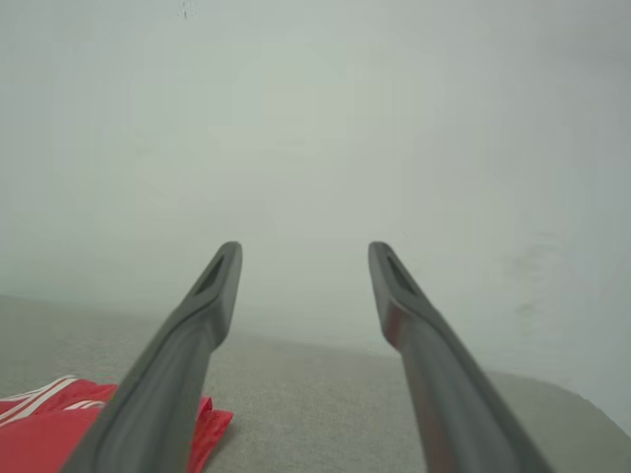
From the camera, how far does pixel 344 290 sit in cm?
61.9

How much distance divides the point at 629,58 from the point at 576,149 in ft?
0.500

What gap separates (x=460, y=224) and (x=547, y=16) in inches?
13.97

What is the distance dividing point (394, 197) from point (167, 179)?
0.438 metres

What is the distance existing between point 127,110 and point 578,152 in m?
0.813

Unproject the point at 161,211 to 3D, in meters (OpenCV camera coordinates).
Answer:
(-0.311, -0.050, 0.631)

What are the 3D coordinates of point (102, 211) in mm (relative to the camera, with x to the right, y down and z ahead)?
(-446, -52, 646)

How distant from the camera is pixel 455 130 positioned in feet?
1.794

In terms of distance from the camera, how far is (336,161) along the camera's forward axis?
1.892 ft

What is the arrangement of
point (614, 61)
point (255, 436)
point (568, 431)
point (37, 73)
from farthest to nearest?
point (37, 73) → point (614, 61) → point (568, 431) → point (255, 436)

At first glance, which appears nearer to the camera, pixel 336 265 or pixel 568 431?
pixel 568 431

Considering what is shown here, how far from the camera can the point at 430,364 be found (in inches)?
2.75

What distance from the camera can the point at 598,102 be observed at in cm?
51.6

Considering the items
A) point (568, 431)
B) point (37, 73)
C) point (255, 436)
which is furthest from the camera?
point (37, 73)

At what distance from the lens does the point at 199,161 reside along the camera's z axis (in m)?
0.605

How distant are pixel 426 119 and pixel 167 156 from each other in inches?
19.00

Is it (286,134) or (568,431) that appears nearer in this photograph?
(568,431)

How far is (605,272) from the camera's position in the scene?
558 millimetres

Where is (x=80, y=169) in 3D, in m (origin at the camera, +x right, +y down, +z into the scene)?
(-0.488, -0.139, 0.635)

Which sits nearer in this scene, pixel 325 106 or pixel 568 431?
pixel 568 431

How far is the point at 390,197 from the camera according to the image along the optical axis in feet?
1.894

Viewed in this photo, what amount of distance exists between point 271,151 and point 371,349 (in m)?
0.422

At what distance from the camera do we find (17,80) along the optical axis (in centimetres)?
61.4
